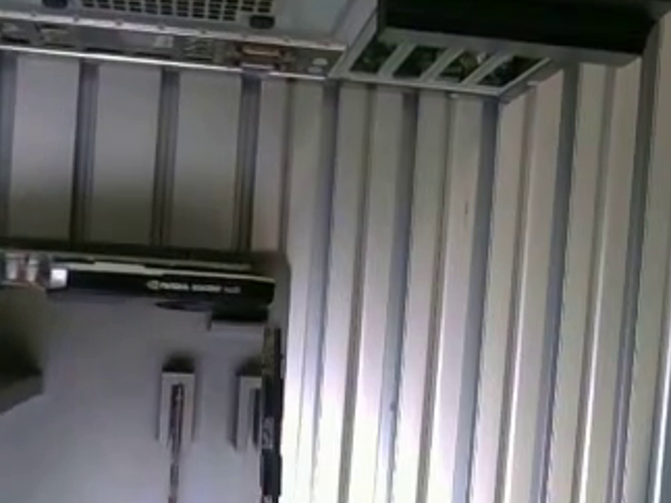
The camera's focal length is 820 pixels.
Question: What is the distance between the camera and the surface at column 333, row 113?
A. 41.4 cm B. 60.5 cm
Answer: A.

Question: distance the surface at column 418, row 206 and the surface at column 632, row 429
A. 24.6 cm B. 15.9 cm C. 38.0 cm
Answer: B.

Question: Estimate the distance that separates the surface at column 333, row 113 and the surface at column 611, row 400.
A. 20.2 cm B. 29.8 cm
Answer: A.

